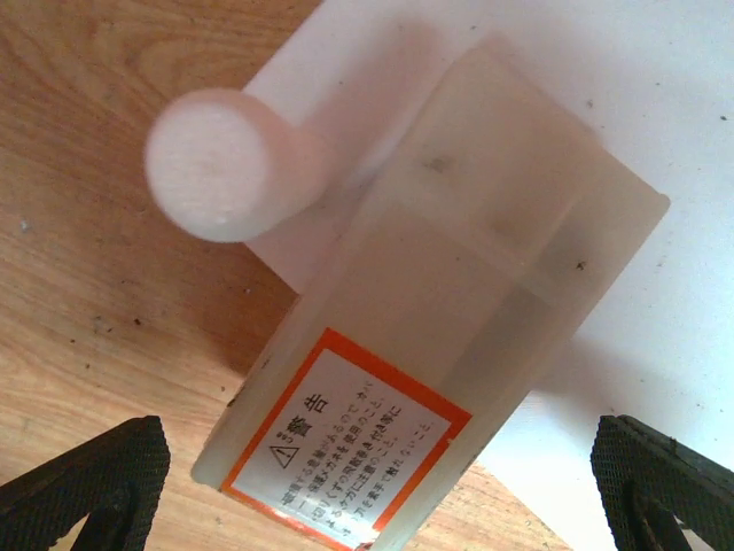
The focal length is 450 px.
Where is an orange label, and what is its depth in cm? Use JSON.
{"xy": [356, 431], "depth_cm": 8.7}
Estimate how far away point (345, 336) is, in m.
0.08
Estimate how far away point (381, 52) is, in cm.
9.2
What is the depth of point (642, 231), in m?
0.08
